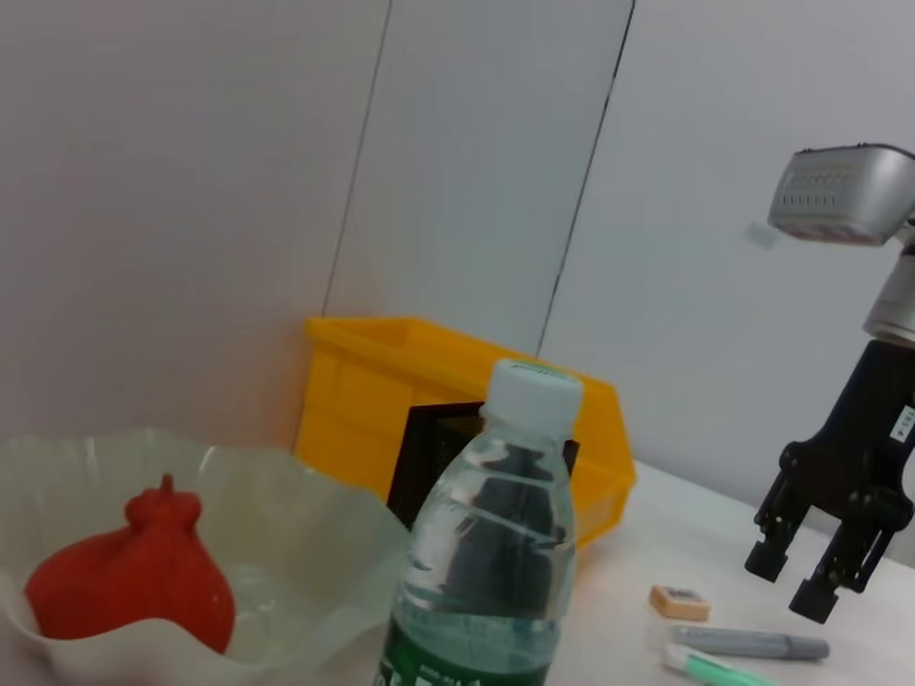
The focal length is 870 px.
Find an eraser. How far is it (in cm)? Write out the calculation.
Location: (676, 602)
Endpoints: (648, 600), (710, 609)
Apparent size = sqrt((710 - 648)**2 + (609 - 600)**2) = 63 px
Physical size ~ 3.9 cm
Depth = focal length * physical size / apparent size = 870 * 3.9 / 63 = 53.9 cm
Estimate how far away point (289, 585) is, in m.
0.47
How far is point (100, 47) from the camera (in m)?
0.43
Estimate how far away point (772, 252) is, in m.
0.89
